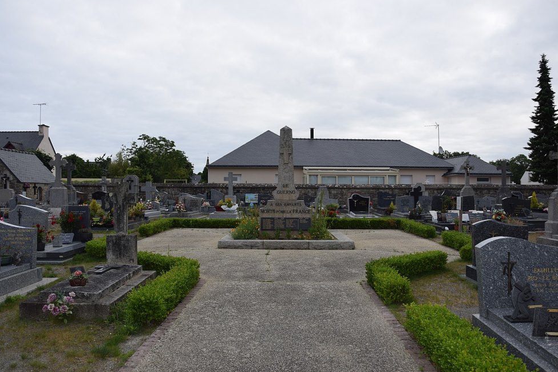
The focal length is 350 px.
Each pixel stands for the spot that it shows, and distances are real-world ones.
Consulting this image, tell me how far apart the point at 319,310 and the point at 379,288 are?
4.25 ft

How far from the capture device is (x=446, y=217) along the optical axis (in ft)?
51.7

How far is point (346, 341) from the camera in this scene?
438cm

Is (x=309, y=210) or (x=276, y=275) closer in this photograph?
(x=276, y=275)

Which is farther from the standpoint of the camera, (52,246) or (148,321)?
(52,246)

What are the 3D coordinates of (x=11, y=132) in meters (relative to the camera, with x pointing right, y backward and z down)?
(-37.45, -48.55, -7.50)

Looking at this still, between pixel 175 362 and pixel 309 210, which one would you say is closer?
pixel 175 362

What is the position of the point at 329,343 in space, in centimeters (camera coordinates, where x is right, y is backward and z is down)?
(63, -430, 194)

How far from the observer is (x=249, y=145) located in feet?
120

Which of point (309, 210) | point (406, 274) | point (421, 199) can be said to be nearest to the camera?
point (406, 274)

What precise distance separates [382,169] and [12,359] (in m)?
31.0

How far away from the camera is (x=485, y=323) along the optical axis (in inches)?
169

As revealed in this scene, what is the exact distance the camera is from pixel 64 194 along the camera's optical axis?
19.0 metres

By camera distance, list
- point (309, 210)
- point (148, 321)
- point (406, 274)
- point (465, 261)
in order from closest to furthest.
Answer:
1. point (148, 321)
2. point (406, 274)
3. point (465, 261)
4. point (309, 210)

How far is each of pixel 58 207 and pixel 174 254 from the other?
41.9ft

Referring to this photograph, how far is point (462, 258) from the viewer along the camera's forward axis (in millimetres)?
9157

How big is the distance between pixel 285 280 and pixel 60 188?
1720 cm

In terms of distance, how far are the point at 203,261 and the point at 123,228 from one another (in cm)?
234

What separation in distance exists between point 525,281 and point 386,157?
107 ft

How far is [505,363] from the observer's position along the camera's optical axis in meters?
3.16

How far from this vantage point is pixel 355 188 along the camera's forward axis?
91.0 feet

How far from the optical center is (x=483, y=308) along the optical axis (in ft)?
14.6

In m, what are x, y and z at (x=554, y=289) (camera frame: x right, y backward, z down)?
(3.43, -4.37, 1.29)
